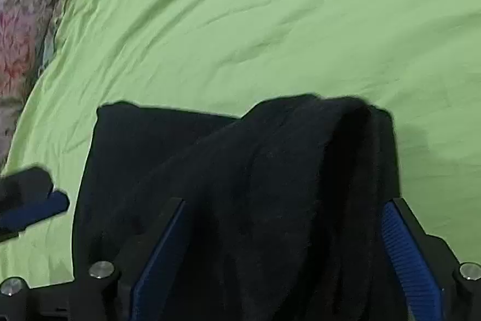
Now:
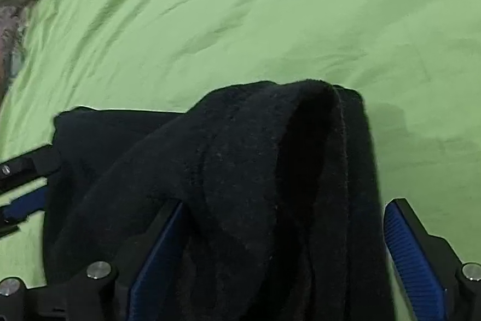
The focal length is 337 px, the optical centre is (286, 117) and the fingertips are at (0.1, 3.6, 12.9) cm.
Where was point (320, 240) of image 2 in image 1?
[353, 234]
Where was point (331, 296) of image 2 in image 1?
[357, 283]
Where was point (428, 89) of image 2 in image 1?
[448, 113]
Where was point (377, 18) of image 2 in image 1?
[408, 48]
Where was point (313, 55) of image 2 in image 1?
[349, 76]
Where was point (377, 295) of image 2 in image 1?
[393, 285]
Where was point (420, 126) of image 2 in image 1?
[439, 145]
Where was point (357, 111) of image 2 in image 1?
[387, 128]
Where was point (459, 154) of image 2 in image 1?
[471, 171]
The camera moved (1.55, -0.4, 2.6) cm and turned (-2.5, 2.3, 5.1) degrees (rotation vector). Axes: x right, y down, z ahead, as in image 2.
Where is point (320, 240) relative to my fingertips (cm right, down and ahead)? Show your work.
In image 1: (353, 234)
Lens distortion: small
With the camera's turn undone = (353, 234) rotated by (2.5, -2.3, -5.1) degrees = (347, 211)
Parallax in y = 211 - 240 = -29 px
Pixels from centre = 211 - 117 = 94 px
Depth = (focal length * move down - pixels from centre * move ahead) / parallax = (337 * (-0.4) - 94 * 2.6) / (-29) = (-134.8 - 244.4) / (-29) = -379.2 / (-29) = 13.1 cm
Right of the camera ~ 1.4 cm
Down from the camera ~ 5.0 cm
From the fingertips = (right, down, depth) - fingertips = (1.4, 5.0, 13.1) - (0.1, 3.6, 12.9) = (1.3, 1.4, 0.2) cm
Would closing now pinch that exact spot? maybe
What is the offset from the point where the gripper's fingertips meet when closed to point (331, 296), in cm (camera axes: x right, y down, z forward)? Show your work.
In image 1: (357, 283)
Lens distortion: noticeable, but triangulation still works here
With the camera's turn undone = (357, 283) rotated by (2.5, -2.3, -5.1) degrees = (355, 258)
Parallax in y = 258 - 296 = -38 px
Pixels from centre = 258 - 117 = 141 px
Depth = (focal length * move down - pixels from centre * move ahead) / parallax = (337 * (-0.4) - 141 * 2.6) / (-38) = (-134.8 - 366.6) / (-38) = -501.4 / (-38) = 13.2 cm
Right of the camera ~ 2.0 cm
Down from the camera ~ 7.9 cm
From the fingertips = (right, down, depth) - fingertips = (2.0, 7.9, 13.2) - (0.1, 3.6, 12.9) = (1.9, 4.3, 0.3) cm
Would closing now pinch that exact spot? no
